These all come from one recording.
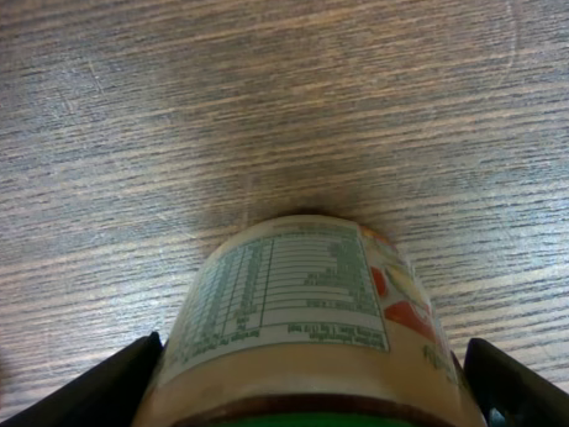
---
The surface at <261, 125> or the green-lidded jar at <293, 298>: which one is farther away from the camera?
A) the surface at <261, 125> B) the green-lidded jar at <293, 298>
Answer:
A) the surface at <261, 125>
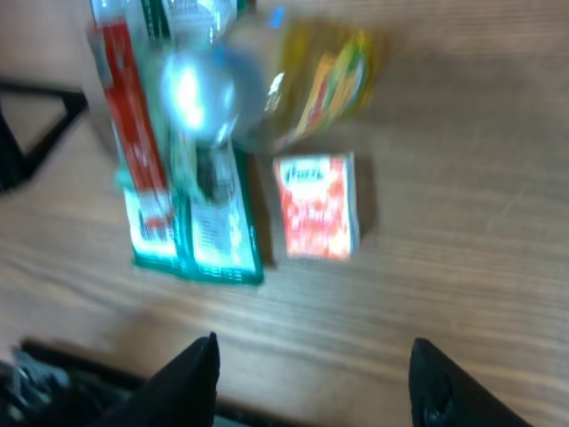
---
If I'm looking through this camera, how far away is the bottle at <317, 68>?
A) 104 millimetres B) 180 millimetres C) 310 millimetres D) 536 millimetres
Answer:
B) 180 millimetres
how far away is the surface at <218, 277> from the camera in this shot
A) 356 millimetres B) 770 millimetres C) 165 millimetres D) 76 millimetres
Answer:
A) 356 millimetres
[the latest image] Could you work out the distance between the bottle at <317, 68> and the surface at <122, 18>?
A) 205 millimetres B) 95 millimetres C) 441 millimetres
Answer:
A) 205 millimetres
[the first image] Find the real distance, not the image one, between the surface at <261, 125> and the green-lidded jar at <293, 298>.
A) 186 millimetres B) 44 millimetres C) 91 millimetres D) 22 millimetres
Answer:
B) 44 millimetres
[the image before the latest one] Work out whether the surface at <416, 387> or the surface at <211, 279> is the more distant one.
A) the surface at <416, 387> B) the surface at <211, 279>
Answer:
B) the surface at <211, 279>
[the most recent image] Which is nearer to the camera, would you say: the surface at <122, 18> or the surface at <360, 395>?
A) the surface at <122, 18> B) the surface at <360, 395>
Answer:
A) the surface at <122, 18>
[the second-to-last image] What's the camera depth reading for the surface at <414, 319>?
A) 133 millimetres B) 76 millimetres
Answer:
B) 76 millimetres
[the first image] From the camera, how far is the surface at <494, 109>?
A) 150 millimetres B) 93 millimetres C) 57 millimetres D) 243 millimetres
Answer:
B) 93 millimetres
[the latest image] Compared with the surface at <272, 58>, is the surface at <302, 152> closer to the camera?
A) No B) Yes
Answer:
A) No
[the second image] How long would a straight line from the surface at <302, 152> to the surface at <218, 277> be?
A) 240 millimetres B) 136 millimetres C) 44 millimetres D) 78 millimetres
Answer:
B) 136 millimetres
